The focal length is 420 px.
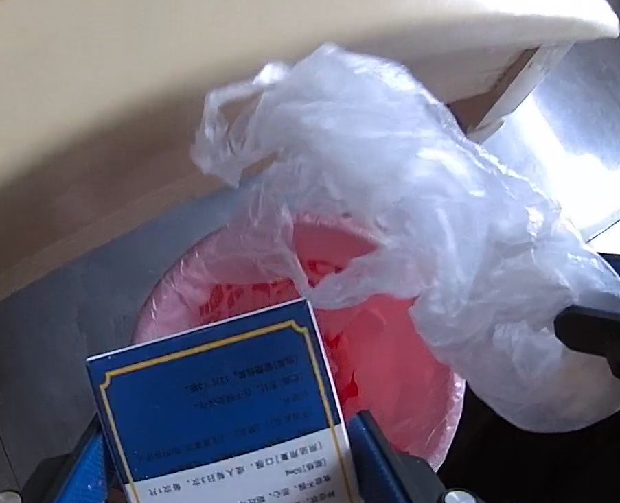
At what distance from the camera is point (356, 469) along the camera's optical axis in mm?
103

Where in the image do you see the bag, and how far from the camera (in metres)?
(408, 195), 0.113 metres

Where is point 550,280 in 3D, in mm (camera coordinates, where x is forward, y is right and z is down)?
(113, 73, 6)

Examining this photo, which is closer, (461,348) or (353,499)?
(353,499)

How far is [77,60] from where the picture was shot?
5.15 inches

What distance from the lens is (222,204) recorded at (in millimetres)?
627

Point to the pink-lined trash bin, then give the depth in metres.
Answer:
[431,422], 0.313 metres

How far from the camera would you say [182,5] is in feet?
0.481

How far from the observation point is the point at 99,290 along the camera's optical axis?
0.554 meters

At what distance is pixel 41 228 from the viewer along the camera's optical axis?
0.150 m

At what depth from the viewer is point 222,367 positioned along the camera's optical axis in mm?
100

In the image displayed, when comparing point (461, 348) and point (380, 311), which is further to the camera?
point (380, 311)

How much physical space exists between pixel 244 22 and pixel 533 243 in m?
0.128

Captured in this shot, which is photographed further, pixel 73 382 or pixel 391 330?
pixel 73 382

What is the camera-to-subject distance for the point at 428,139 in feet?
0.389

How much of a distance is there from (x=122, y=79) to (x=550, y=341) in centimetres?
16.7

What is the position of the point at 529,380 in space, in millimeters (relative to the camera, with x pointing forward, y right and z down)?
(121, 74, 38)

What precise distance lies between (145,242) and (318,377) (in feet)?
1.785

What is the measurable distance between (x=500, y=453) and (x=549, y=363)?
0.296 meters
